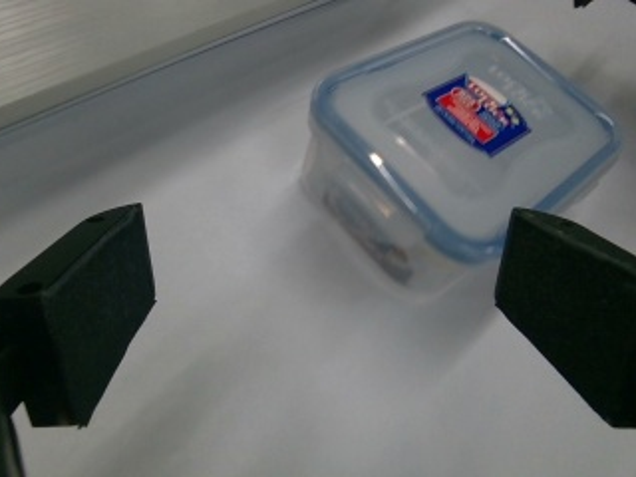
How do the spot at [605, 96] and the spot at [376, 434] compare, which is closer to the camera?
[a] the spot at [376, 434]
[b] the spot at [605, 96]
a
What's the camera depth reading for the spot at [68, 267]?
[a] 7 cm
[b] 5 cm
a
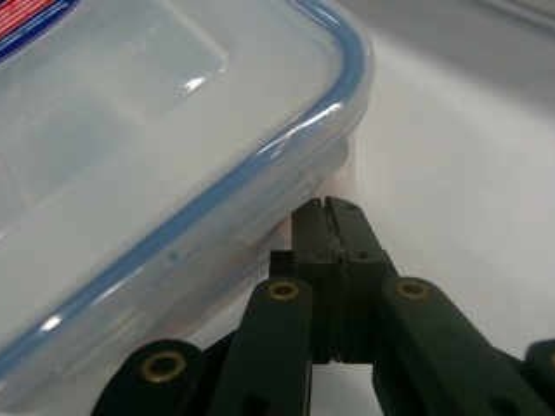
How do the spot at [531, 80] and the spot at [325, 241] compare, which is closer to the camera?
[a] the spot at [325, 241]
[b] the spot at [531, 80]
a
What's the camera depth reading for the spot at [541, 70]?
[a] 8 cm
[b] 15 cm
b
